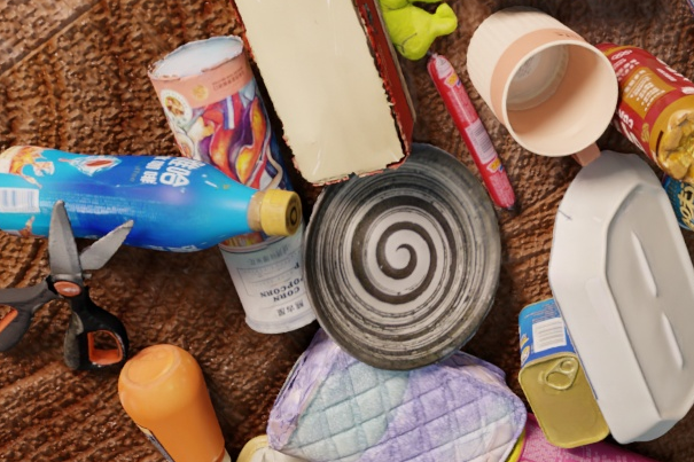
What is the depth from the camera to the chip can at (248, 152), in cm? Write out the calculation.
Opposite edges: (189, 41), (291, 331)
Actual span across the view ≈ 22.6 cm
Span in pixels = √((291 - 189)² + (331 - 41)²) = 307 px
Focal length ≈ 1050 px
Distance = focal length · actual span / span in pixels = 1050 · 22.6 / 307 = 77.3 cm
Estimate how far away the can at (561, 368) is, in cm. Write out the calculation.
Opposite edges: (525, 307), (582, 445)
Actual span across the view ≈ 12.8 cm
Span in pixels = √((582 - 525)² + (445 - 307)²) = 149 px
Distance = focal length · actual span / span in pixels = 1050 · 12.8 / 149 = 90.2 cm
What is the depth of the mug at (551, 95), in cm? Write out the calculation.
Opposite edges: (471, 37), (606, 128)
Actual span across the view ≈ 11.8 cm
Span in pixels = √((606 - 471)² + (128 - 37)²) = 163 px
Distance = focal length · actual span / span in pixels = 1050 · 11.8 / 163 = 76.0 cm
